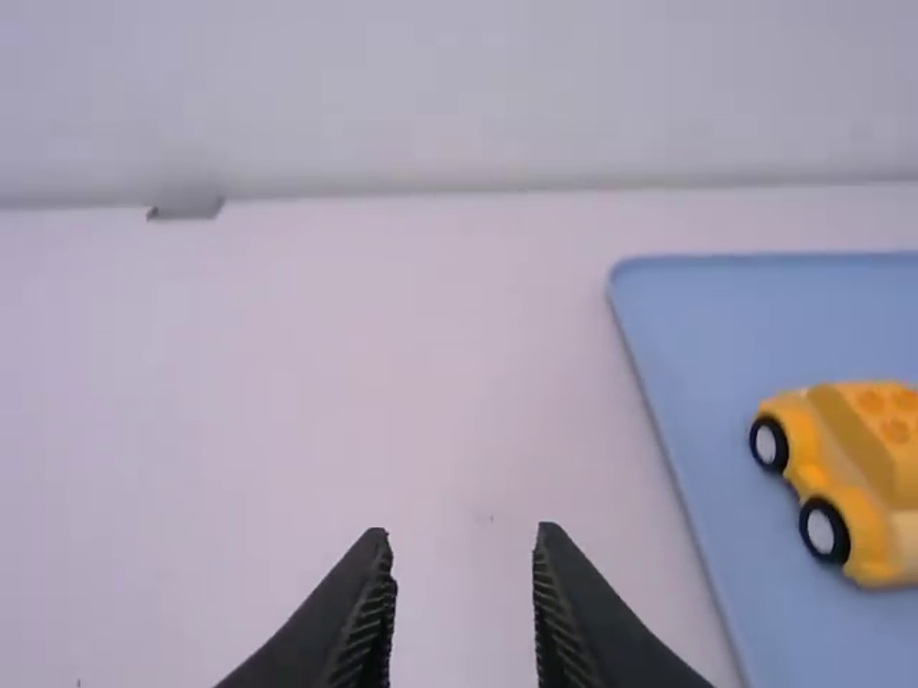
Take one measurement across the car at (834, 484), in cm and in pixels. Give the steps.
Actual size ≈ 7.8 cm
Opposite edges: (834, 383), (834, 562)
Size in the image = 562 − 383 = 179 px
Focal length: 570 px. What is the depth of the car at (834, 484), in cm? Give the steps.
Distance from the camera = focal length × actual size / size in the image = 570 × 7.8 / 179 = 24.8 cm
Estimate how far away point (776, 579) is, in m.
0.241
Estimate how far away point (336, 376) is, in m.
0.345
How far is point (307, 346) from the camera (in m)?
0.367
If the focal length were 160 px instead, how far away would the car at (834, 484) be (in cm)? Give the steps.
Distance from the camera = focal length × actual size / size in the image = 160 × 7.8 / 179 = 7.0 cm
